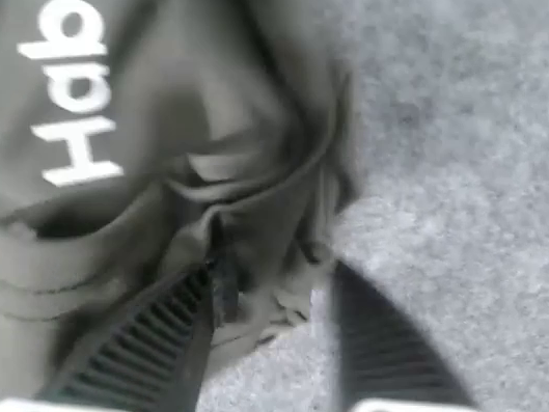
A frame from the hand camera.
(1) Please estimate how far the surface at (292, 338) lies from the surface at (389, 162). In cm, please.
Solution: 8.3 centimeters
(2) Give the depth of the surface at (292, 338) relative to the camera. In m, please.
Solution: 0.194 meters
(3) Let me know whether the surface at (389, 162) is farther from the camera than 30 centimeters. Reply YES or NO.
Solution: NO
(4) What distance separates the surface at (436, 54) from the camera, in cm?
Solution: 14.6 centimeters
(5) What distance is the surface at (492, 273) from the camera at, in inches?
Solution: 7.0 inches
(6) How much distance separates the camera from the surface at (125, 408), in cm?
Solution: 8.0 centimeters
